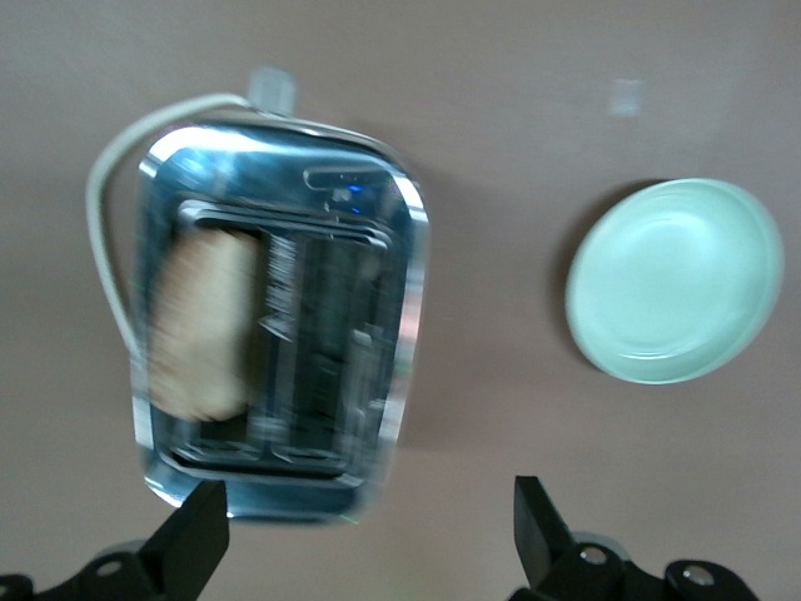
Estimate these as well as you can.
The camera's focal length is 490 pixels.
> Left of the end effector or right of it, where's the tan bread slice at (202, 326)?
It's left for the tan bread slice at (202, 326).
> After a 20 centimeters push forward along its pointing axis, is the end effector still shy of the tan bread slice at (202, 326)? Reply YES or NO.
NO
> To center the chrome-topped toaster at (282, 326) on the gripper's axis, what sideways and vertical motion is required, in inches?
Shift 2.3 inches left and 1.6 inches up.
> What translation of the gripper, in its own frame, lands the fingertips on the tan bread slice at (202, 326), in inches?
Go 3.6 inches left, 1.8 inches up and 3.2 inches forward.
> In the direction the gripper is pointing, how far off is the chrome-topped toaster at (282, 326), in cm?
The chrome-topped toaster at (282, 326) is 11.4 centimeters ahead.
